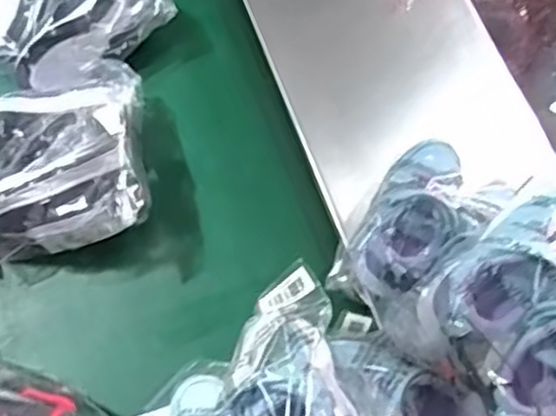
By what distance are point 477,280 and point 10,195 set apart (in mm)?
438

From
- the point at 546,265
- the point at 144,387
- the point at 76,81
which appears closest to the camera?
the point at 546,265

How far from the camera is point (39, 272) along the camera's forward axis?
2.363ft

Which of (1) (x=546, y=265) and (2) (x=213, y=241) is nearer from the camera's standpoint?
(1) (x=546, y=265)

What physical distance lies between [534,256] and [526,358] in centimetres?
8.0

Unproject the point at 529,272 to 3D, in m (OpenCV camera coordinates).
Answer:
(0.194, 0.051, 0.540)

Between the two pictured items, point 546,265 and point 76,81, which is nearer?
point 546,265

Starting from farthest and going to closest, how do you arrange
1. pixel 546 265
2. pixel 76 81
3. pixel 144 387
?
1. pixel 76 81
2. pixel 144 387
3. pixel 546 265

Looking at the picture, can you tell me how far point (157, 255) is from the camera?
0.725 metres

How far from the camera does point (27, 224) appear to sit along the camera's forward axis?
66.6cm

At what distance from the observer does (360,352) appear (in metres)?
0.617

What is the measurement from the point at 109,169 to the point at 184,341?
187 mm

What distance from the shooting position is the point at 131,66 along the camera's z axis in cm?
80.7

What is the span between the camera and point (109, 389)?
681 millimetres

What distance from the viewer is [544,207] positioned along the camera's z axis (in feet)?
1.939

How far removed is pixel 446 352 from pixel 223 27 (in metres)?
0.515

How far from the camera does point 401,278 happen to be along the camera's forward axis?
61.5 centimetres

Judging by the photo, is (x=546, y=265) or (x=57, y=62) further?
(x=57, y=62)

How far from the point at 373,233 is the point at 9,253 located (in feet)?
1.182

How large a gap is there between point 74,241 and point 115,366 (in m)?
0.134

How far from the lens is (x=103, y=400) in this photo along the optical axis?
677mm

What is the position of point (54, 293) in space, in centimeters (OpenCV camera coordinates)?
(-23.6, 9.1, 71.3)

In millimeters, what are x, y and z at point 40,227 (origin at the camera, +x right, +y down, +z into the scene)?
(-232, 20, 668)
